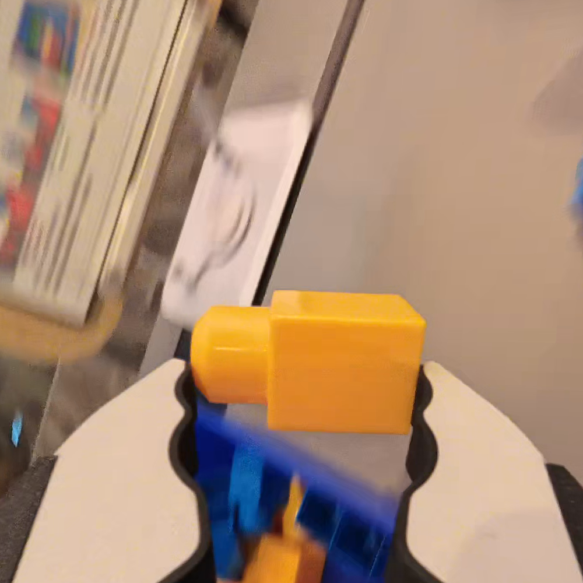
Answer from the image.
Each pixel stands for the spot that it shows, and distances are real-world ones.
distance from pixel (55, 460) to pixel (264, 534) ... 25.3 centimeters
depth at pixel (55, 460) ... 8.6 centimeters
pixel (294, 95) to pixel (353, 280) straight line ... 22.8 centimeters
est. distance pixel (192, 189) to pixel (97, 485) ... 212.5 centimeters
pixel (97, 485) observed depth ... 7.9 centimeters
pixel (182, 431) camera distance ... 9.5 centimeters
more distant: pixel (192, 189) or pixel (264, 534) ... Pixel (192, 189)
